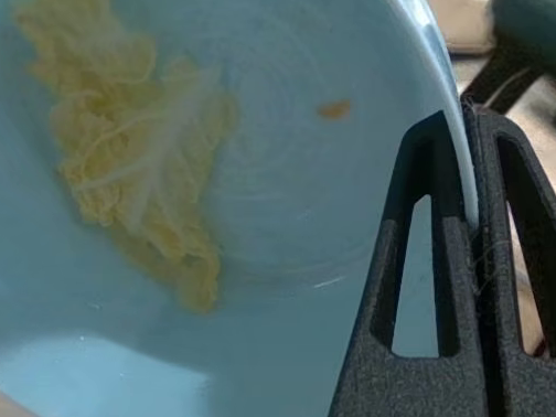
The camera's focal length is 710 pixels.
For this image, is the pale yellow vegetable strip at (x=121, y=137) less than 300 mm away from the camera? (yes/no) yes
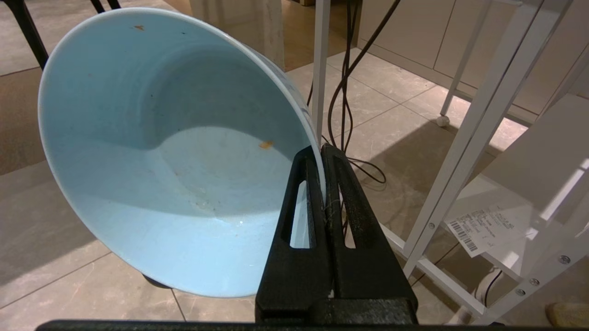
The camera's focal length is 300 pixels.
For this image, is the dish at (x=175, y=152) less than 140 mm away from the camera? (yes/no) no
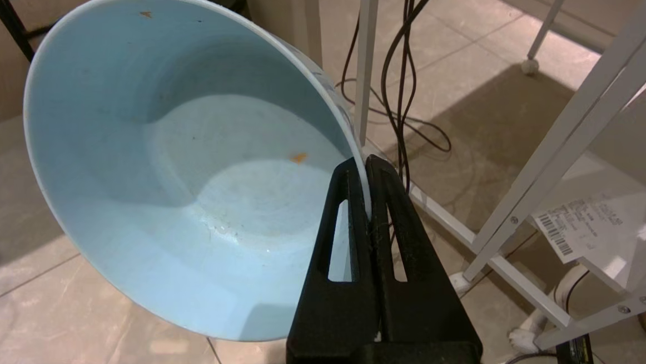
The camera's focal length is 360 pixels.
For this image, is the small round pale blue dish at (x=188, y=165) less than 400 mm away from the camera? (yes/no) yes
